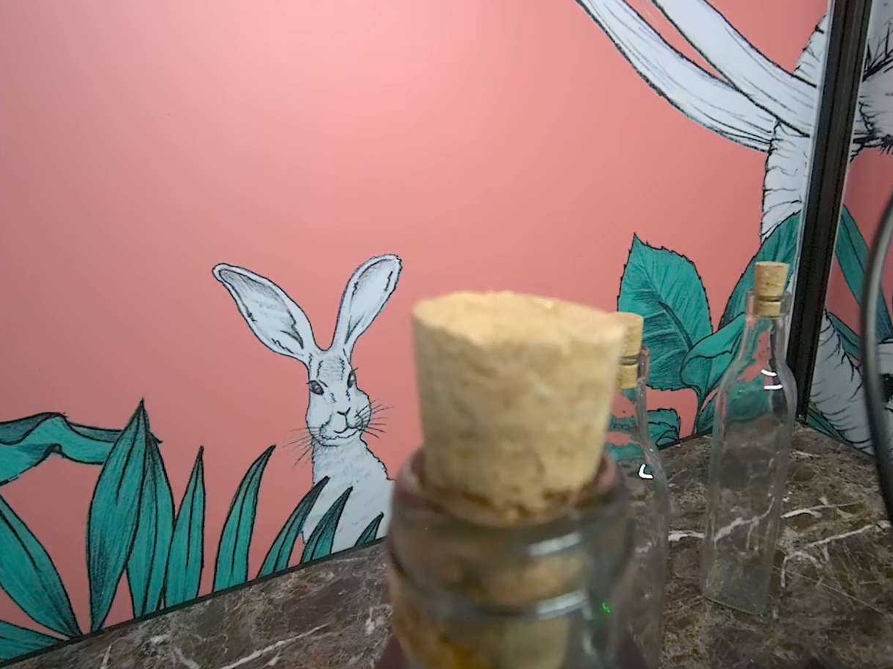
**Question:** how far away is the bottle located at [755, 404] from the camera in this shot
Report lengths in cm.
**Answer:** Approximately 36.7 centimetres.

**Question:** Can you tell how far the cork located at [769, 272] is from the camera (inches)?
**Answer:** Its depth is about 13.9 inches.

